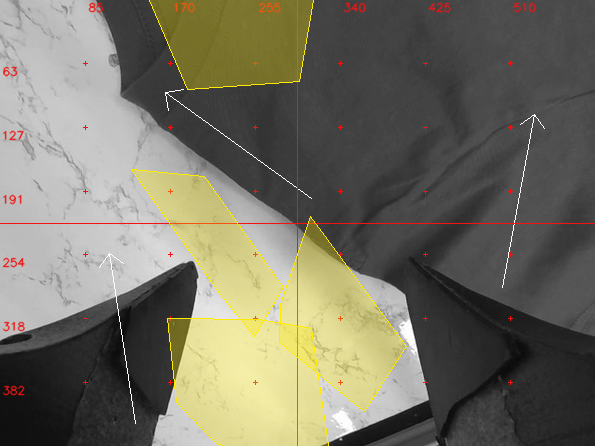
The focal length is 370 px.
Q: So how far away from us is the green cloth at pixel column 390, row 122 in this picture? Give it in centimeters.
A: 18.2
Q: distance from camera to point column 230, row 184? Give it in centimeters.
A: 20.2
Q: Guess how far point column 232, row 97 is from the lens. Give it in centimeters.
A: 17.9
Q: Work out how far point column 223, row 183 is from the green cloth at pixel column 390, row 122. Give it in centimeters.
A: 9.5
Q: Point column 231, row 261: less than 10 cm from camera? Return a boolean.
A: False
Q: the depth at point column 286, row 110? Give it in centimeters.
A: 18.1
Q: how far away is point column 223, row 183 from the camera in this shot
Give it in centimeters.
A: 20.2
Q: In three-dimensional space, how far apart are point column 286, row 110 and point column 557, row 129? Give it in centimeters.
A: 13.5
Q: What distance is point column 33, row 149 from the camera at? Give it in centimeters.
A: 19.8
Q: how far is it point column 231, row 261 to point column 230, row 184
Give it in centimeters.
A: 4.8
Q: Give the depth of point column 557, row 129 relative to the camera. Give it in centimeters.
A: 17.9
